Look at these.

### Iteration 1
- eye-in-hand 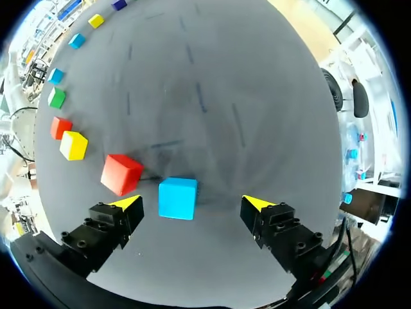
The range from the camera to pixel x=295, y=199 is 126mm.
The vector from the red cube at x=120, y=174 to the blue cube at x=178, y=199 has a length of 57mm.
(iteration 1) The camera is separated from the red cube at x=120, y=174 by 108mm.

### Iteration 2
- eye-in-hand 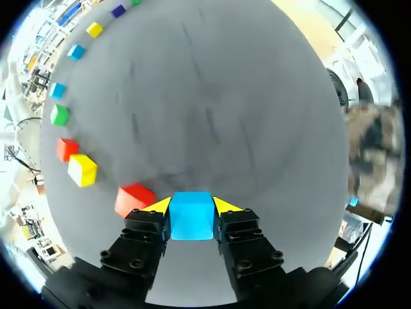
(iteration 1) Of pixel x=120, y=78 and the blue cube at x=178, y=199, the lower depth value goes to the blue cube at x=178, y=199.

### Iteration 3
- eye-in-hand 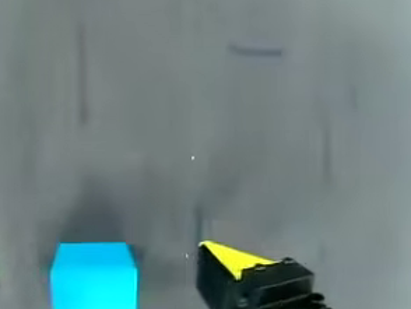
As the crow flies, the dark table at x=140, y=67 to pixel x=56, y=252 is 89mm.

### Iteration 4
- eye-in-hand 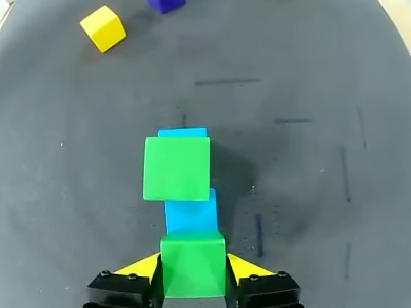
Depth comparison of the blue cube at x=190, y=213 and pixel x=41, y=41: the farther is pixel x=41, y=41.

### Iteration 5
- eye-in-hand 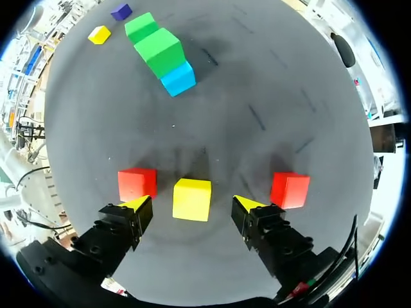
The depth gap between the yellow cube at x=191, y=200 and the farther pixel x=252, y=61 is 24mm.
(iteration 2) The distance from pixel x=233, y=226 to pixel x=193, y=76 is 147mm.
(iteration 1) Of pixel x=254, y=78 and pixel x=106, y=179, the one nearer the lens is pixel x=106, y=179.
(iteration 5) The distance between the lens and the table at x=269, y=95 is 126mm.
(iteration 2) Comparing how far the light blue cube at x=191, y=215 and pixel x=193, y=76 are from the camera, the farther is pixel x=193, y=76.
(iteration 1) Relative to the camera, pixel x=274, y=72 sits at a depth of 129mm.
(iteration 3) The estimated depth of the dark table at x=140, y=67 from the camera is 122mm.
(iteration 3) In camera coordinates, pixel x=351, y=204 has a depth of 174mm.
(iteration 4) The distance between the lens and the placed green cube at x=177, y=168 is 97mm.
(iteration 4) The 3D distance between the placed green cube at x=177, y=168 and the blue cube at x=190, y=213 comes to 38mm.
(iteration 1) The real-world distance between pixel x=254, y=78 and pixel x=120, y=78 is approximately 170mm.
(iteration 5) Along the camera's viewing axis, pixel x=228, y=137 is 131mm out.
